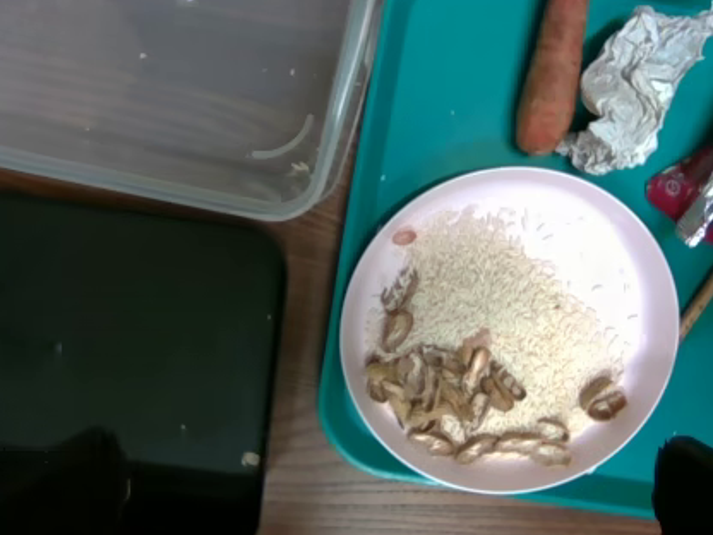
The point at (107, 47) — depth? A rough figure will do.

298 mm

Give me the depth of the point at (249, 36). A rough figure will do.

293 mm

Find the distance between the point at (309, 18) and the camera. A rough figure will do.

289 mm

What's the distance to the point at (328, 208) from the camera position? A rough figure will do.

313 mm

